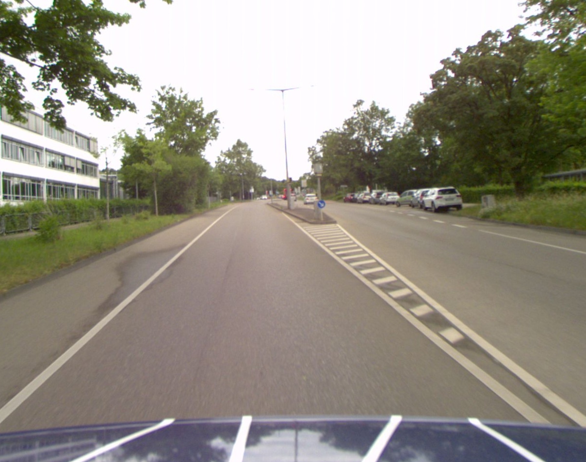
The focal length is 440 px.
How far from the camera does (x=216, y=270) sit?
32.2ft

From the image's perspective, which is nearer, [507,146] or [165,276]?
[165,276]

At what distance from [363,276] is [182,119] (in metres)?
36.1

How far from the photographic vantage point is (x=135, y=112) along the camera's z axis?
12.1 meters

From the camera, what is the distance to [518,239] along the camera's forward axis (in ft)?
49.3

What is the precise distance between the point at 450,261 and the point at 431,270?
1591mm

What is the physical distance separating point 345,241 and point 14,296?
10373mm

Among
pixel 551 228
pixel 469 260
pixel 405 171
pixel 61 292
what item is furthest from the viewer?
pixel 405 171

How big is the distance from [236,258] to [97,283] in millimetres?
3898

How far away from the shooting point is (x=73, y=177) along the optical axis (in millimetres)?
55534

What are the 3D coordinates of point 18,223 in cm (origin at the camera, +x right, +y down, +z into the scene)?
(-1327, -38, 1994)

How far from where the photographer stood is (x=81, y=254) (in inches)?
438

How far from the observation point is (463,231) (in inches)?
706

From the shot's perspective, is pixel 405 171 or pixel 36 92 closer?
pixel 36 92

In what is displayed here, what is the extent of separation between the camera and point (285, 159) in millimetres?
40855

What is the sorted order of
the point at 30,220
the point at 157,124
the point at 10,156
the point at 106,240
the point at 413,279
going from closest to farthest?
the point at 413,279 < the point at 106,240 < the point at 30,220 < the point at 157,124 < the point at 10,156

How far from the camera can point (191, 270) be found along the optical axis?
32.9 feet

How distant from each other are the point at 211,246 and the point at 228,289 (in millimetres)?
6783

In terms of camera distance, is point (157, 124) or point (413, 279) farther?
point (157, 124)

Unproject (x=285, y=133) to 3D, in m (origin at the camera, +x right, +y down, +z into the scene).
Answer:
(-0.97, -9.14, 40.92)

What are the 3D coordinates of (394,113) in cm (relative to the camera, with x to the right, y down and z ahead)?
(1577, -1895, 7152)

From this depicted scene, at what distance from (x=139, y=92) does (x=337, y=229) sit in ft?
34.1

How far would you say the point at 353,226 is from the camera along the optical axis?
829 inches
